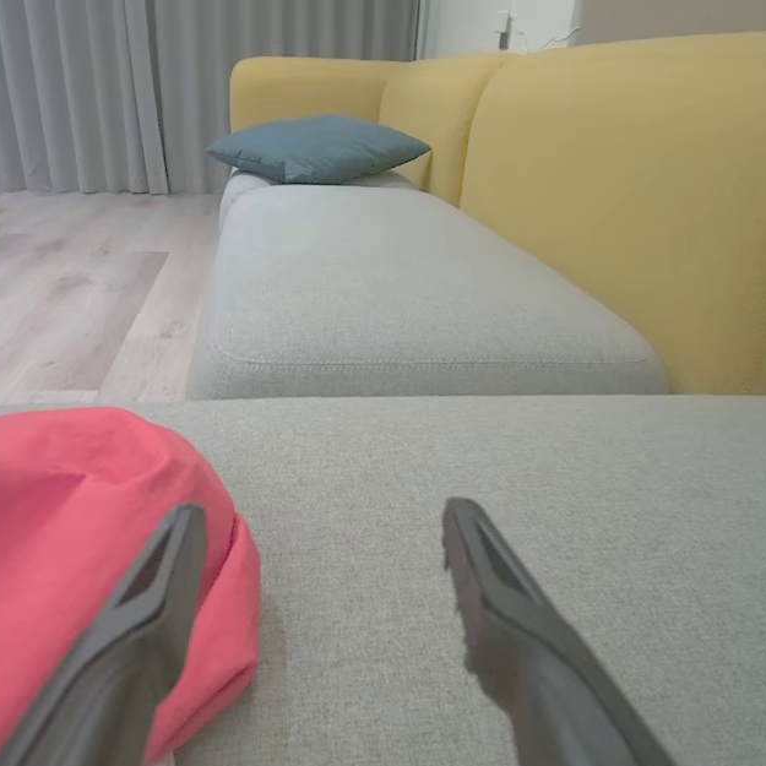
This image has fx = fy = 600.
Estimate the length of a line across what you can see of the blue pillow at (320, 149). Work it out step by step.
Real size ≈ 64.4 cm
Opposite edges: (207, 149), (428, 149)
Size in the image = 428 - 207 = 221 px
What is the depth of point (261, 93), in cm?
250.0
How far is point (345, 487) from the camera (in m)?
0.360
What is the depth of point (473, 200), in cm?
145.4
